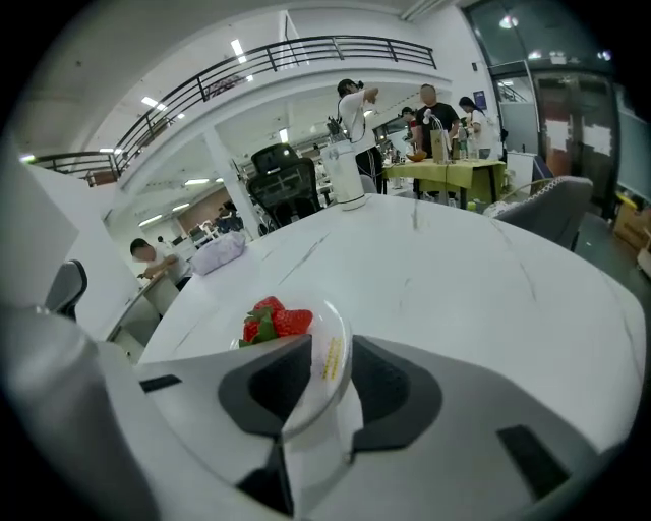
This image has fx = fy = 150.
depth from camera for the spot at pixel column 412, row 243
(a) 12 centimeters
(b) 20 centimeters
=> b
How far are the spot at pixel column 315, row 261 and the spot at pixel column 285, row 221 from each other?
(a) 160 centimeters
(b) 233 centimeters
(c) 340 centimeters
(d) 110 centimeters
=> d
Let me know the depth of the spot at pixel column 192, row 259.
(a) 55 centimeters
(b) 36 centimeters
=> b
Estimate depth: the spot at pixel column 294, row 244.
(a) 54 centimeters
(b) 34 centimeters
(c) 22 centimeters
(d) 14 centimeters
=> b
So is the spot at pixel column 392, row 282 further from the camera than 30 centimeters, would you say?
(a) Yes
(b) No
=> b
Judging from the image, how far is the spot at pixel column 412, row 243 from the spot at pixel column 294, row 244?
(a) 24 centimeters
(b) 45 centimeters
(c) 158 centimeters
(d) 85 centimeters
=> a
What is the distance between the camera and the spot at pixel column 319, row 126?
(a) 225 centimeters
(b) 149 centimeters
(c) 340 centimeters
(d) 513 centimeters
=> a
